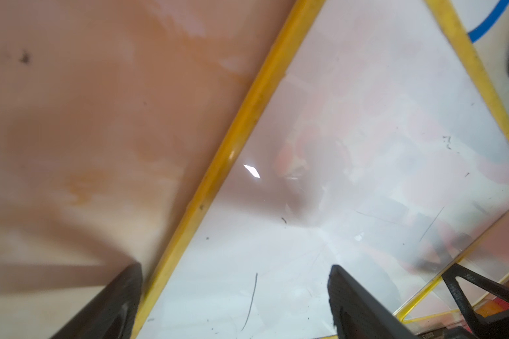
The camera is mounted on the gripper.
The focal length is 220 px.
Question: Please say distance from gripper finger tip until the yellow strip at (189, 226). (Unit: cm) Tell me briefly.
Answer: 2.9 cm.

